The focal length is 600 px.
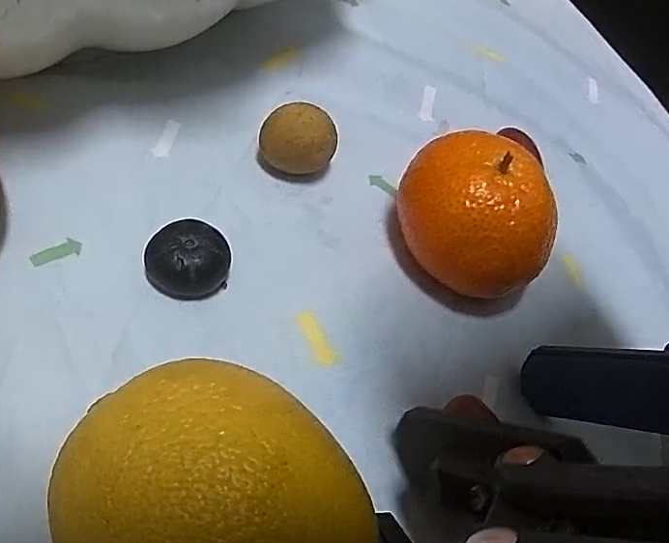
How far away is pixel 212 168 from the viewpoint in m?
0.172

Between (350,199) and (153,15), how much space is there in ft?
0.253

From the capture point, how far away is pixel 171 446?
0.080 meters

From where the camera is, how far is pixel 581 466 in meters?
0.085

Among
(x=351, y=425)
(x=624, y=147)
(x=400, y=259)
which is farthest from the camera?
(x=624, y=147)

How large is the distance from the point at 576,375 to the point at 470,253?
41 millimetres

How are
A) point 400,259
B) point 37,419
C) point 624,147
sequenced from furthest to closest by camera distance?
point 624,147
point 400,259
point 37,419

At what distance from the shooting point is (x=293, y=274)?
0.520ft

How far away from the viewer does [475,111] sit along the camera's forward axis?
216 mm

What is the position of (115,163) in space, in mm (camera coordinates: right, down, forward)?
(-62, -33, 164)

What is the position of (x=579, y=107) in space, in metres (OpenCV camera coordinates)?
(0.110, -0.072, 0.237)

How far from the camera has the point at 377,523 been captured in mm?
98

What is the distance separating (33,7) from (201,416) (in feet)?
0.353

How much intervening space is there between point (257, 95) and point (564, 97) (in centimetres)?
13.5

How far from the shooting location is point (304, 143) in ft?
0.550

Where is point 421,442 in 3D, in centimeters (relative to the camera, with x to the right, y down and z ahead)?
(2.1, 3.7, 13.0)

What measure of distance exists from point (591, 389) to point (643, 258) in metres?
0.087

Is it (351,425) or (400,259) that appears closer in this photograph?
(351,425)

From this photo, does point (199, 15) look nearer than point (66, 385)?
No

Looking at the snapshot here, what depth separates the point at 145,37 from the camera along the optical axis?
0.520 feet

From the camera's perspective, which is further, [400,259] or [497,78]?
[497,78]

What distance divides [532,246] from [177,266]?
0.301ft

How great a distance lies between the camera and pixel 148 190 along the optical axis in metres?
0.162
